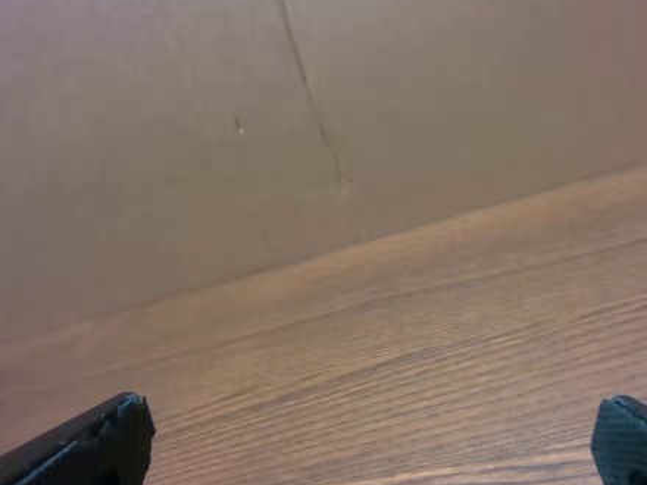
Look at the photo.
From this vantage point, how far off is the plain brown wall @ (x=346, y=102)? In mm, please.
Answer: Approximately 577 millimeters
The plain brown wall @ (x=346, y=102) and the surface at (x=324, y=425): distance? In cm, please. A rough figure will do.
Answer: Approximately 38 centimeters
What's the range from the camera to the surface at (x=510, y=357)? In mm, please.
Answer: Approximately 352 millimeters
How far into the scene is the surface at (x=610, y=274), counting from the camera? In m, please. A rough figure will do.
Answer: Approximately 0.39 meters
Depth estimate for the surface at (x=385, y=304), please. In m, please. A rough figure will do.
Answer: Approximately 0.49 meters
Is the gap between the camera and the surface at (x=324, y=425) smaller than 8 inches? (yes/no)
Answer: No
